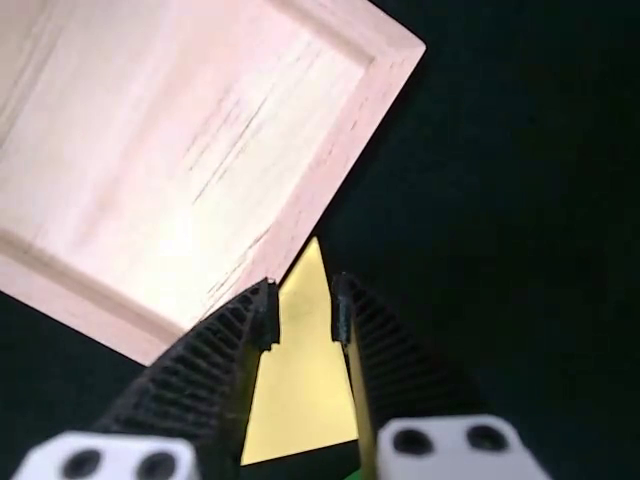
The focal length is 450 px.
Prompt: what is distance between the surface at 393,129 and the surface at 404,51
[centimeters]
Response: 2.2 cm.

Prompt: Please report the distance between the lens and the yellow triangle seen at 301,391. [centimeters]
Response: 15.5 cm.

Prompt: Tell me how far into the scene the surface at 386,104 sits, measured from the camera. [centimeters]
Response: 13.4 cm.

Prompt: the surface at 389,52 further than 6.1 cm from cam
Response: Yes.

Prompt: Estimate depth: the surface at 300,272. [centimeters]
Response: 14.4 cm.

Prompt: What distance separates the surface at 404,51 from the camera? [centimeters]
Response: 13.0 cm.

